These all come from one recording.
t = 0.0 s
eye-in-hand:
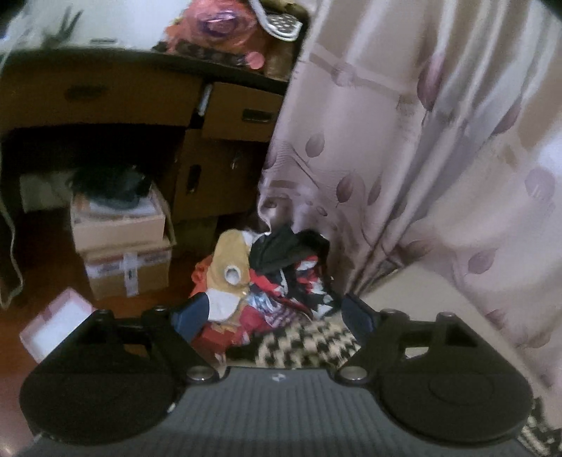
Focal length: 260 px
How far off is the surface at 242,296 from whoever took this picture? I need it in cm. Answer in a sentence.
The z-distance from the camera to the surface at 242,296 is 70.8 centimetres.
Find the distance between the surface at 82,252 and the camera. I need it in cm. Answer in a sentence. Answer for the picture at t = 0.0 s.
The z-distance from the camera to the surface at 82,252 is 61.7 centimetres.
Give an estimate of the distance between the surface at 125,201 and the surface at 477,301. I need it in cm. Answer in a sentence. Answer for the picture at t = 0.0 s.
Measured point to point, the surface at 125,201 and the surface at 477,301 are 98.4 centimetres apart.
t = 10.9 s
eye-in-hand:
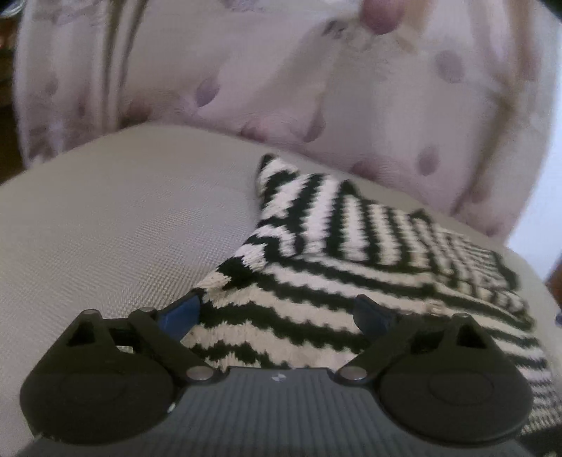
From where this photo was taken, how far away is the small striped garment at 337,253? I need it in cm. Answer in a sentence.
In camera coordinates, the small striped garment at 337,253 has a depth of 24.6 centimetres.
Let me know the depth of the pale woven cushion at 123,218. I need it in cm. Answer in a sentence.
The pale woven cushion at 123,218 has a depth from the camera of 23.2 centimetres.
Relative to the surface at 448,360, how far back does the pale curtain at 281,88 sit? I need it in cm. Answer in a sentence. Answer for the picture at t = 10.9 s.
The additional distance from the camera to the pale curtain at 281,88, beyond the surface at 448,360, is 41.9 centimetres.
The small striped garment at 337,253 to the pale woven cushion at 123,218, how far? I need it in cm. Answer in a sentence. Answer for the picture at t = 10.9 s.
The distance separating the small striped garment at 337,253 and the pale woven cushion at 123,218 is roughly 21.6 centimetres.
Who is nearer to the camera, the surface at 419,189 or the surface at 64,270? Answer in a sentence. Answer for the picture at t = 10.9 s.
From the camera's viewpoint, the closer of the surface at 419,189 and the surface at 64,270 is the surface at 64,270.
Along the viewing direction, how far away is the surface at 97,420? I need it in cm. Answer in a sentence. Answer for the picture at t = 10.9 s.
From the lens, the surface at 97,420 is about 3.4 centimetres away.
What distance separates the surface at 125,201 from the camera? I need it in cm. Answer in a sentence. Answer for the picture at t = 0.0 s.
The camera sees the surface at 125,201 at a depth of 68.1 centimetres.
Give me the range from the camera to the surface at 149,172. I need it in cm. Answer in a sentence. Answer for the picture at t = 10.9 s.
From the lens, the surface at 149,172 is about 31.9 centimetres away.
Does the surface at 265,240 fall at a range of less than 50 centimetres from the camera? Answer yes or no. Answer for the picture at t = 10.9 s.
Yes.
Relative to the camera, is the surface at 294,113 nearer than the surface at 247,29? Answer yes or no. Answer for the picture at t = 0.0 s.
No.
